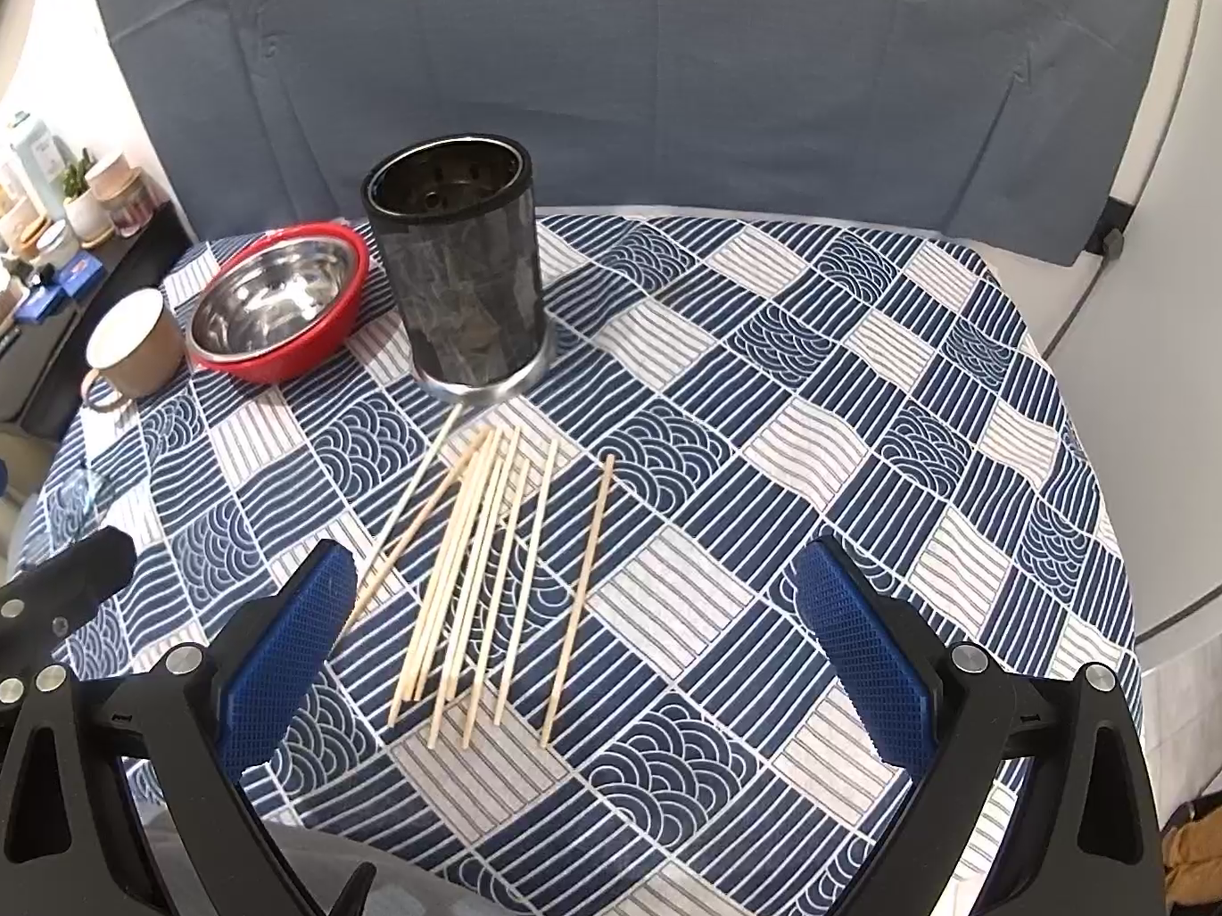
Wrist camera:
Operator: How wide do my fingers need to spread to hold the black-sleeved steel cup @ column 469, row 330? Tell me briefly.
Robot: The black-sleeved steel cup @ column 469, row 330 is roughly 95 millimetres across.
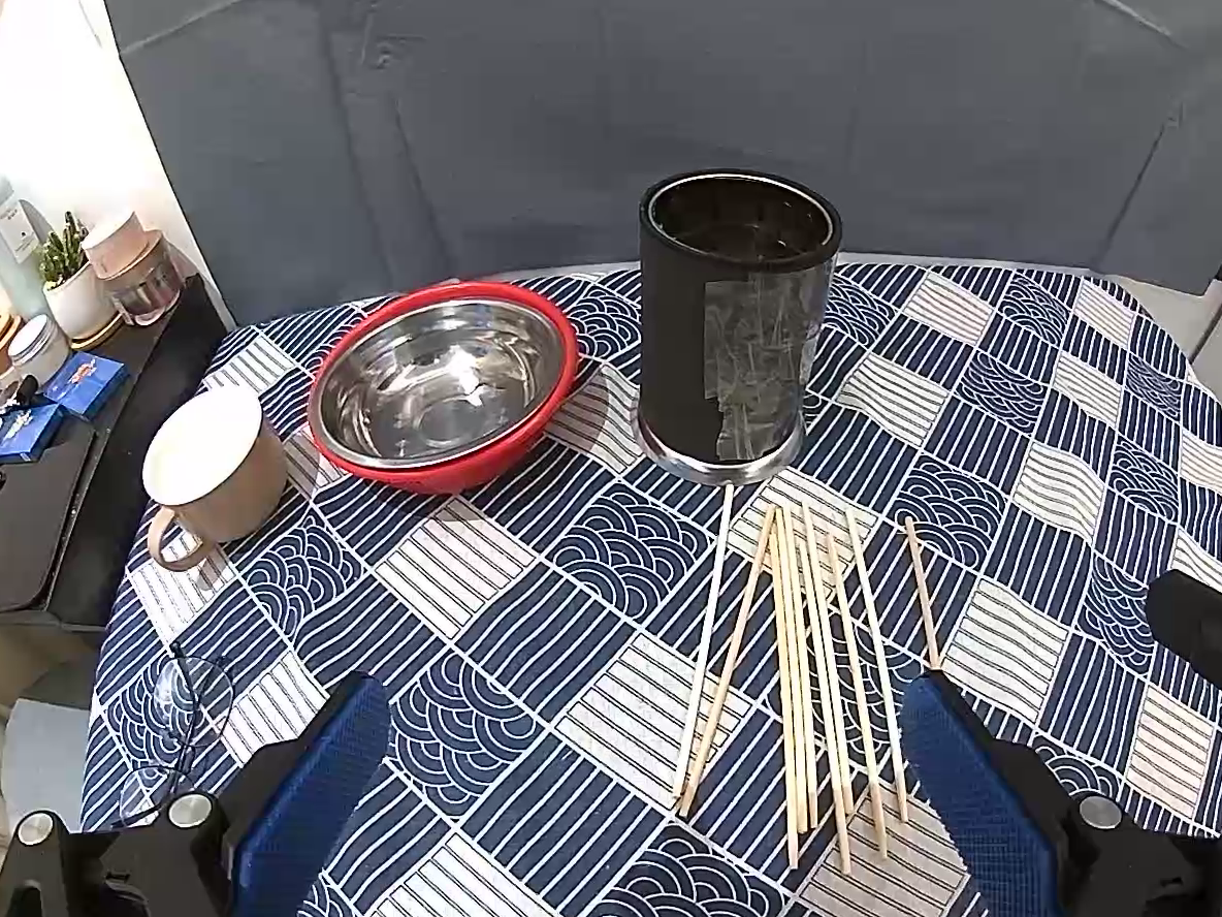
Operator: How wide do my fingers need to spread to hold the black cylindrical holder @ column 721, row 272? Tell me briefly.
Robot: The black cylindrical holder @ column 721, row 272 is roughly 97 millimetres across.
